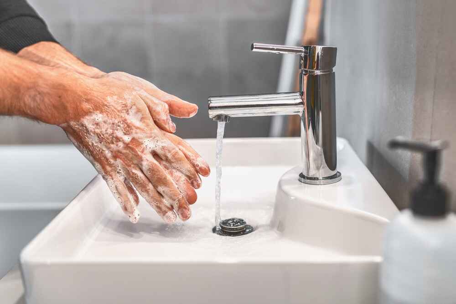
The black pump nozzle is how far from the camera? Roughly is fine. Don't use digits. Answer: Sixty-two centimetres.
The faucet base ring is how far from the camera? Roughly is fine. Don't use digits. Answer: Ninety-four centimetres.
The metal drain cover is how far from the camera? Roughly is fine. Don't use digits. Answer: Ninety-four centimetres.
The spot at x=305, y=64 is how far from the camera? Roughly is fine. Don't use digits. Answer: Ninety-two centimetres.
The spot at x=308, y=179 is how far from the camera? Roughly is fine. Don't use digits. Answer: Ninety-five centimetres.
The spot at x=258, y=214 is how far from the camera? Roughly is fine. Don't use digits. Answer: One hundred one centimetres.
